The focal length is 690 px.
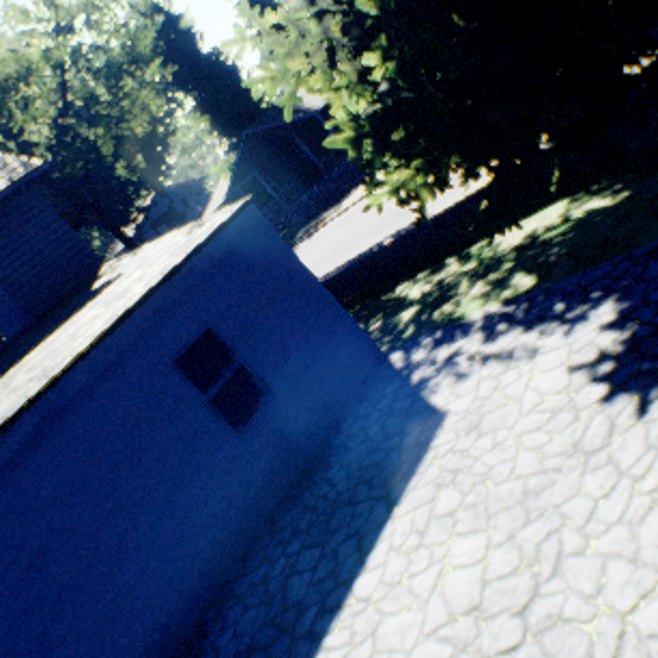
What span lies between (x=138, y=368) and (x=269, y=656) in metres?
4.06

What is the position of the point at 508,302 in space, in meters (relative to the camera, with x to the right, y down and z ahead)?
(2.48, -0.40, 9.76)

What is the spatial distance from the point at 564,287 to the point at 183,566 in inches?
237

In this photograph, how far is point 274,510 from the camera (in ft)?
32.4

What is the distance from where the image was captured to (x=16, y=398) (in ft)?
28.3

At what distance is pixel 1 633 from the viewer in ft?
24.8

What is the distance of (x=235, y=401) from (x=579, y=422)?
5.41m

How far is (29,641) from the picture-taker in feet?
25.2

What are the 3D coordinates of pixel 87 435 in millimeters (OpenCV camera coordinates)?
(-3080, 1327, 8656)

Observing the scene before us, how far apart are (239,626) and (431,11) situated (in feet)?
23.7

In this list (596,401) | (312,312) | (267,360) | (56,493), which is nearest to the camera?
(596,401)

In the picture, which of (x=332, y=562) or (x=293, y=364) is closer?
(x=332, y=562)

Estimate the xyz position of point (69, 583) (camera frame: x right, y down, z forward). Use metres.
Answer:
(-3.04, 2.95, 8.09)

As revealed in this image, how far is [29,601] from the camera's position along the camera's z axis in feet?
25.5

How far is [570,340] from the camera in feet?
25.3

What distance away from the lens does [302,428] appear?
10586 mm

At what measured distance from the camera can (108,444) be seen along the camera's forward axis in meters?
8.79

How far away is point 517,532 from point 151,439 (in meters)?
5.09

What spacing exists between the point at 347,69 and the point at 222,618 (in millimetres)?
7162

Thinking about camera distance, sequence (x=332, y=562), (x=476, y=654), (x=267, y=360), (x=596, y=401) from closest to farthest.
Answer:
(x=476, y=654) < (x=596, y=401) < (x=332, y=562) < (x=267, y=360)

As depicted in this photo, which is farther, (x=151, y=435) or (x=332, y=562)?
(x=151, y=435)

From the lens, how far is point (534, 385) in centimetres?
751

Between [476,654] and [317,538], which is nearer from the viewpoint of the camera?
[476,654]
